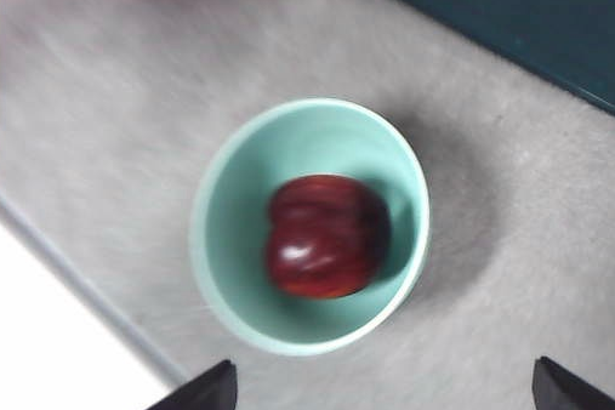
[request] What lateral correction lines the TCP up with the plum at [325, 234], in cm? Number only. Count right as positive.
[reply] -2.8
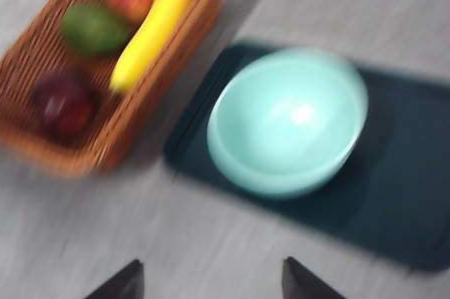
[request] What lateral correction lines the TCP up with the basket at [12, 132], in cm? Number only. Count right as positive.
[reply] -20.0
